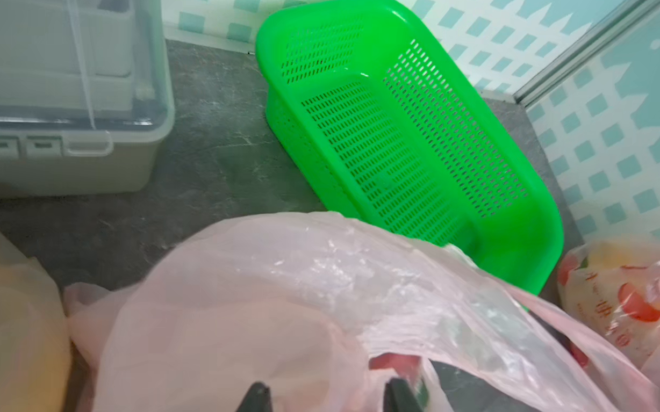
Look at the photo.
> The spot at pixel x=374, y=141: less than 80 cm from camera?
Yes.
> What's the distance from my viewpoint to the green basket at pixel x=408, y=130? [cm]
Maybe 53.6 cm.
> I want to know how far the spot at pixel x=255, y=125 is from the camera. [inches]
16.7 in from the camera.
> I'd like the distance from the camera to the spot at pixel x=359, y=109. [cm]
Maybe 51.0 cm.
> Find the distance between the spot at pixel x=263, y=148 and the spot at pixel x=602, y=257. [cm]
Roughly 47.5 cm in a straight line.
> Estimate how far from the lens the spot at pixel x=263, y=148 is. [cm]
That's 41.6 cm.
